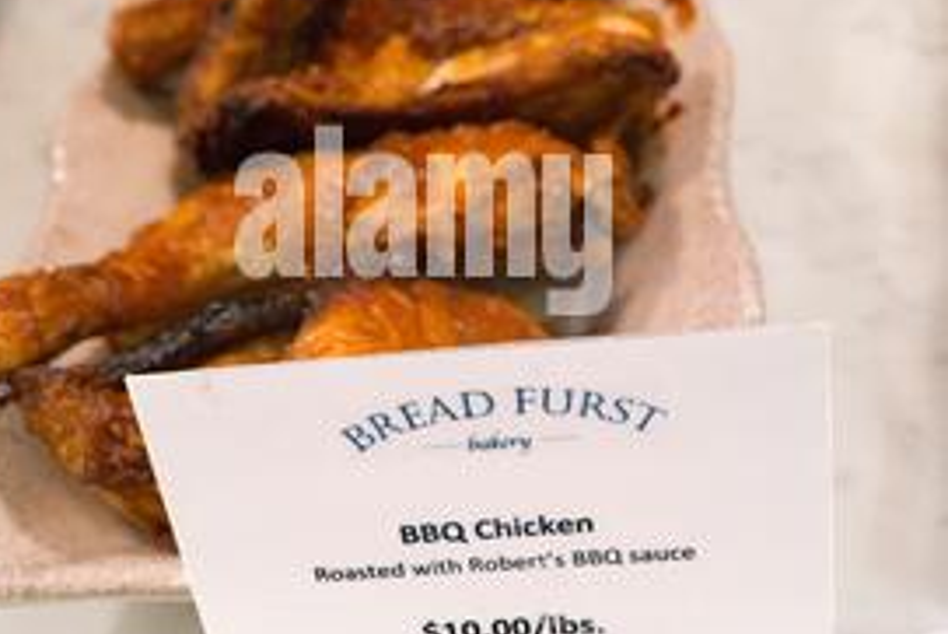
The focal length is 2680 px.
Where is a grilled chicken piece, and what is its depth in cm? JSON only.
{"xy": [208, 246], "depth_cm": 61.4}
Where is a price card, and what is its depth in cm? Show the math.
Location: (508, 527)
Opposite edges: (180, 534), (830, 520)
Size in the image = sqrt((830 - 180)^2 + (534 - 520)^2) = 650 px
Real size ≈ 12.7 cm
Distance = focal length * real size / size in the image = 2680 * 12.7 / 650 = 52.4 cm
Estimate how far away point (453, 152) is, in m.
0.613
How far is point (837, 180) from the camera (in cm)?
70.1
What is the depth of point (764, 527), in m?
0.517
